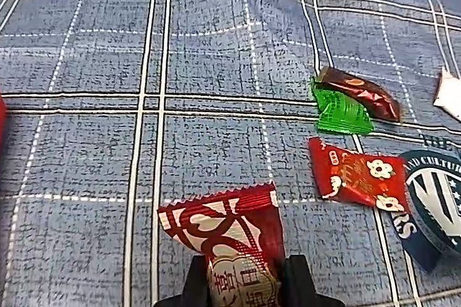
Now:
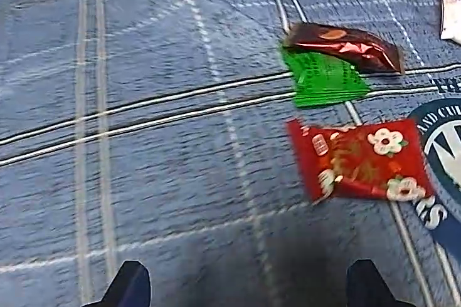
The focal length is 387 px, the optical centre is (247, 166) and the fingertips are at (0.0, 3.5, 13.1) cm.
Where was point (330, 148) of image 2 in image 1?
[341, 162]
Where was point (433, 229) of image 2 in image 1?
[404, 239]
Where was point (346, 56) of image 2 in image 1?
[362, 100]
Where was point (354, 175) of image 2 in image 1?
[354, 185]
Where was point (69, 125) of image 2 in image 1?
[131, 97]
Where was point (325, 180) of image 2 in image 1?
[335, 182]
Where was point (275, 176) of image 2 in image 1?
[293, 175]
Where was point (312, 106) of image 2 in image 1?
[329, 131]
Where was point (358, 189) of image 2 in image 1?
[356, 195]
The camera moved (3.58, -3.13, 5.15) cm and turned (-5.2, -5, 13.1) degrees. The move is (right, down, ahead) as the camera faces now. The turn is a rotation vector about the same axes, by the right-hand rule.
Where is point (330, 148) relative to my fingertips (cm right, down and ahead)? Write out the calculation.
Same point in image 1: (341, 162)
Lens distortion: small
With the camera's turn undone = (341, 162) rotated by (5.2, 5, -13.1) degrees = (371, 101)
Disparity in y = 101 - 148 = -47 px
Pixels from centre = 101 - 166 = -65 px
Depth = (focal length * move down - pixels from centre * move ahead) / disparity = (387 * (-3.13) - (-65) * 5.15) / (-47) = (-1211.31 - (-334.75)) / (-47) = -876.56 / (-47) = 18.7 cm
Right of the camera = (x - centre x) * depth / focal length = (330 - 247) * 18.7 / 387 = 4.0 cm
Down from the camera = (y - centre y) * depth / focal length = (148 - 166) * 18.7 / 387 = -0.9 cm
Offset = (right, down, depth) - fingertips = (4.0, -0.9, 18.7) - (0.0, 3.5, 13.1) = (4.0, -4.4, 5.6) cm
Between the fingers? no
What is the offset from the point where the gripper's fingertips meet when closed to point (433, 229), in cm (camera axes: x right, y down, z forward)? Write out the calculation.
Same point in image 1: (404, 239)
Lens distortion: significant, but it mostly cancels in the depth
With the camera's turn undone = (404, 239) rotated by (5.2, 5, -13.1) degrees = (452, 163)
Disparity in y = 163 - 229 = -66 px
Pixels from centre = 163 - 166 = -3 px
Depth = (focal length * move down - pixels from centre * move ahead) / disparity = (387 * (-3.13) - (-3) * 5.15) / (-66) = (-1211.31 - (-15.45)) / (-66) = -1195.86 / (-66) = 18.1 cm
Right of the camera ~ 9.6 cm
Down from the camera ~ 3.2 cm
Offset = (right, down, depth) - fingertips = (9.6, 3.2, 18.1) - (0.0, 3.5, 13.1) = (9.6, -0.3, 5.0) cm
Between the fingers? no
